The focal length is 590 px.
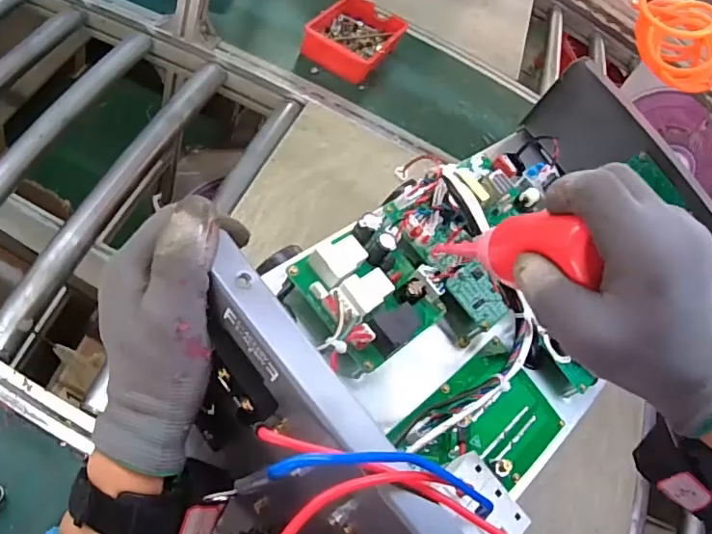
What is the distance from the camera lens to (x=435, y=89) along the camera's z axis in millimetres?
1094

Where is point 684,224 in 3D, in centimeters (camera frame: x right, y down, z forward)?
(15.4, -2.1, 24.8)

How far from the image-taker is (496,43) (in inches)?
51.34

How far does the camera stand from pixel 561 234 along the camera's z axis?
0.914 ft

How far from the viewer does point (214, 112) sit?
141.5 cm

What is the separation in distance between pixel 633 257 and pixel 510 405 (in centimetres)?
23.9

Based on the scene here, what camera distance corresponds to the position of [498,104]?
114.1cm

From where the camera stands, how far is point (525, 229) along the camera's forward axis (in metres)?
0.304

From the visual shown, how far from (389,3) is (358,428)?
124.1 cm

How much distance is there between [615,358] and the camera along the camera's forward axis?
25.7 cm

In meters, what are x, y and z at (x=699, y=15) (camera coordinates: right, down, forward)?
(0.398, -0.290, 0.553)

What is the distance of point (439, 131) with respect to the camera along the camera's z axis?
1.037 meters

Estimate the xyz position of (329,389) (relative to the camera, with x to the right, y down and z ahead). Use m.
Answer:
(-0.011, 0.054, 0.259)

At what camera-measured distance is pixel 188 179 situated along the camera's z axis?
133.3cm
